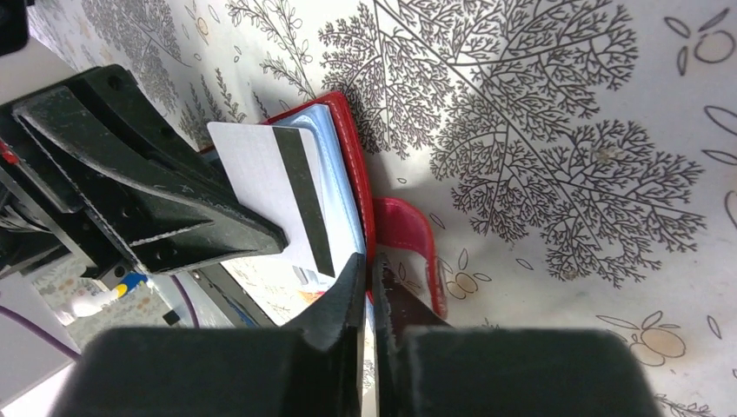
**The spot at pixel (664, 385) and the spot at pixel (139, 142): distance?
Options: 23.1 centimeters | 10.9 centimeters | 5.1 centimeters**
23.1 centimeters

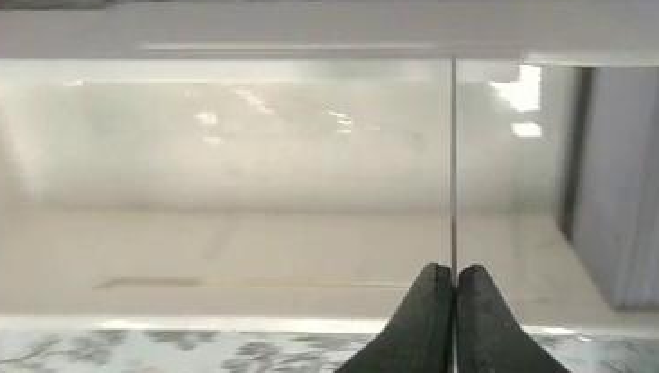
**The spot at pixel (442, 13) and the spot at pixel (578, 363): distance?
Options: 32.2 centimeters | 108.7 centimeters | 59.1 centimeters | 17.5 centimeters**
17.5 centimeters

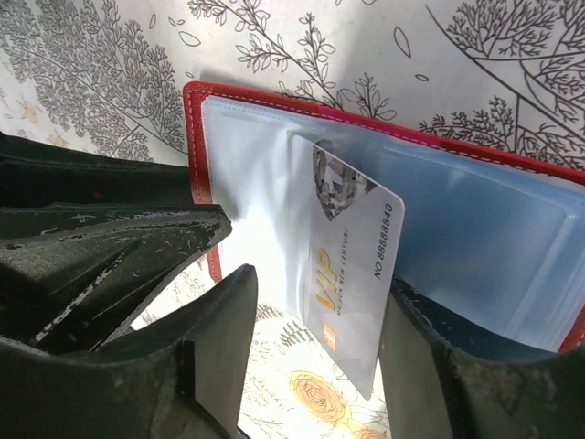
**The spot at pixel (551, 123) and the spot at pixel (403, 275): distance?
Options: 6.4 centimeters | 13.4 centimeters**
6.4 centimeters

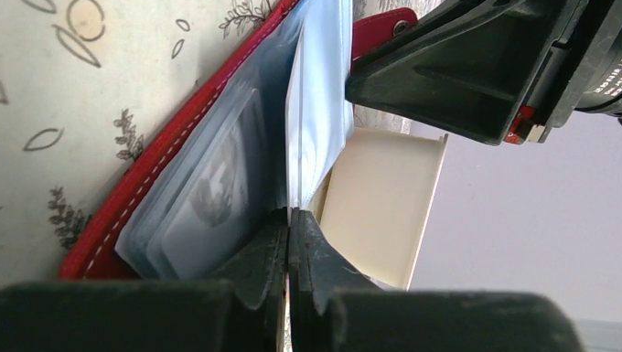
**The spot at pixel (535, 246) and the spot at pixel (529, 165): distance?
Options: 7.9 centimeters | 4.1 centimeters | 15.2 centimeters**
15.2 centimeters

